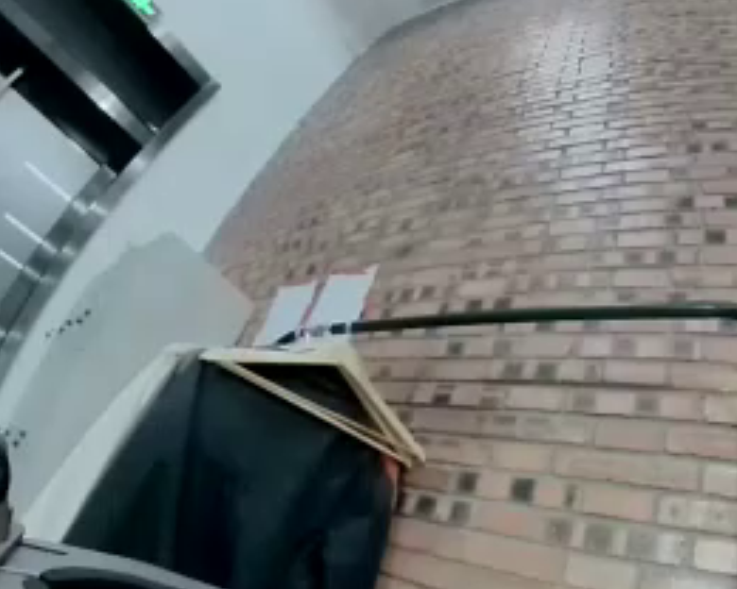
The distance from the camera to the spot at pixel x=608, y=564 comes out to 18.7 inches.
The range from the camera to the spot at pixel x=426, y=284 is 45.2 inches.
The z-distance from the camera to the spot at pixel x=245, y=287 is 70.7 inches.
The straight-line distance between the spot at pixel x=296, y=414 and the spot at pixel x=432, y=287 is 21.3 inches.
